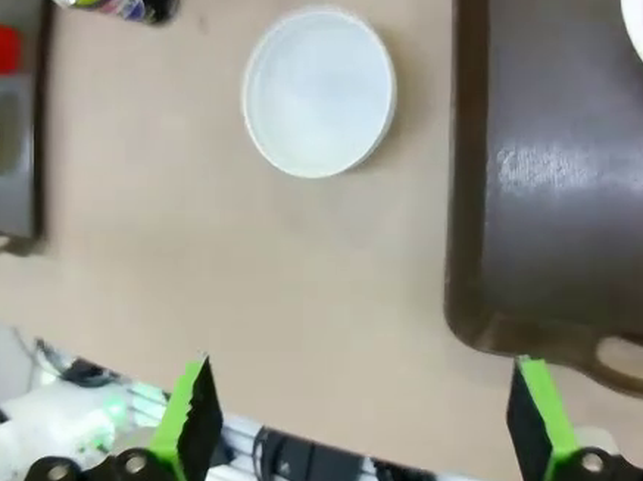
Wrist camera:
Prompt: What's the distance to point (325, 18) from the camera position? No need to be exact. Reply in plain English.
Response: Around 334 mm.

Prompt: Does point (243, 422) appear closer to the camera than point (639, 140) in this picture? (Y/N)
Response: N

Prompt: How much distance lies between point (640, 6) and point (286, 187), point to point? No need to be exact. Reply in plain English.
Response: 286 mm

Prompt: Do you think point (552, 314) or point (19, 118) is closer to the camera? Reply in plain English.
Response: Point (552, 314) sits closer.

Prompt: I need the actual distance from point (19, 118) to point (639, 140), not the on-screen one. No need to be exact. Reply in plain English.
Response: 643 mm or so.

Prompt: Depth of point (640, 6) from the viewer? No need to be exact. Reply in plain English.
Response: 182 mm from the camera.

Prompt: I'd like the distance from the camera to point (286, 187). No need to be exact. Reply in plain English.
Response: Point (286, 187) sits about 411 mm away.

